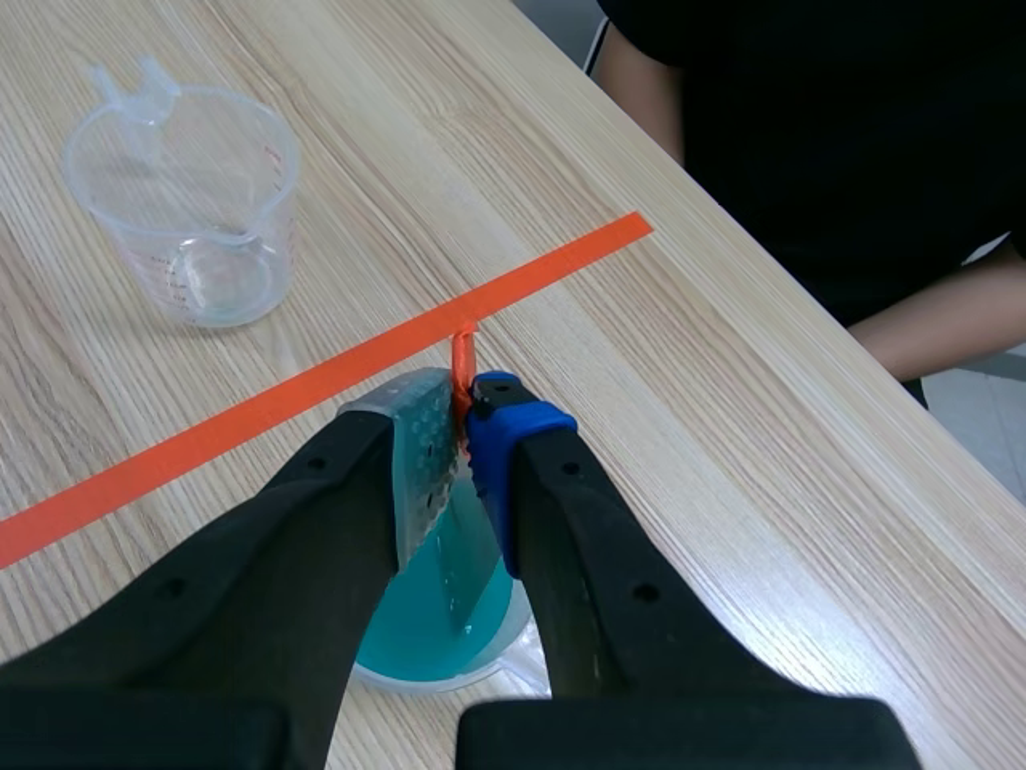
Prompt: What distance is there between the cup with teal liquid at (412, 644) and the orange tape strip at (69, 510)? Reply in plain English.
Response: 6.4 inches

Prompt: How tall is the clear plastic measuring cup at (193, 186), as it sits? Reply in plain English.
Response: It's 3.4 inches tall.

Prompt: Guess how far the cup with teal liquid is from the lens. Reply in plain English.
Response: It's roughly 10.3 inches from the lens.

